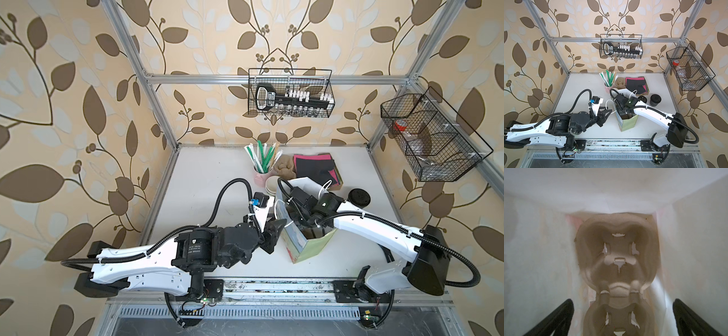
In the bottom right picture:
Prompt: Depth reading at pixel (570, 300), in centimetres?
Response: 9.7 cm

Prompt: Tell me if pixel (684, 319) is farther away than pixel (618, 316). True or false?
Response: false

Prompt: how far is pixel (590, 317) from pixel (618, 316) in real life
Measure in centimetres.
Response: 3.9 cm

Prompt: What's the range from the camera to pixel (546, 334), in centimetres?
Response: 7.0 cm

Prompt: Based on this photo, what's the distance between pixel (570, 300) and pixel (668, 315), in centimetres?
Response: 12.0 cm

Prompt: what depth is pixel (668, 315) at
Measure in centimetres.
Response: 13.1 cm

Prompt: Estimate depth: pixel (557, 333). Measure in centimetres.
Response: 8.5 cm

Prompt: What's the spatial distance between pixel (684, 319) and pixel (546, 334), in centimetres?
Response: 9.7 cm

